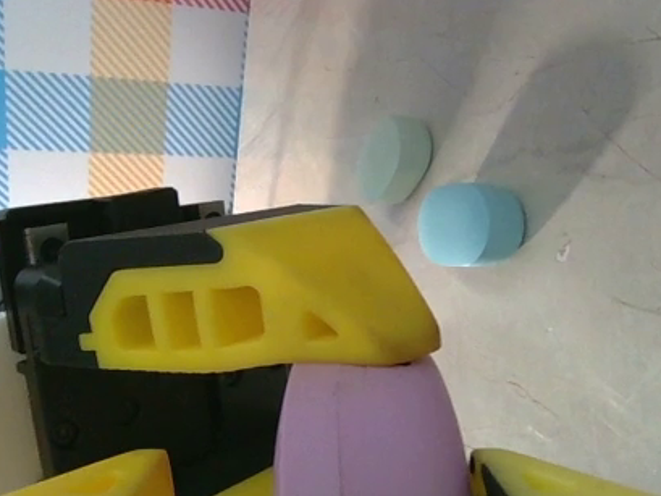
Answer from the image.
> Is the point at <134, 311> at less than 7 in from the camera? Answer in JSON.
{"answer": true}
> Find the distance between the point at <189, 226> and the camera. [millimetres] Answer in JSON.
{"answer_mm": 121}
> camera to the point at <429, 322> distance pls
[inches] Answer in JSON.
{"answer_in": 4.1}
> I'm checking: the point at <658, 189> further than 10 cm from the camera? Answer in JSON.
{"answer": true}
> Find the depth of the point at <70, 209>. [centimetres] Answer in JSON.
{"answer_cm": 14.9}
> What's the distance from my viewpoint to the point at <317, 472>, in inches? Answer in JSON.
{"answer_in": 3.2}
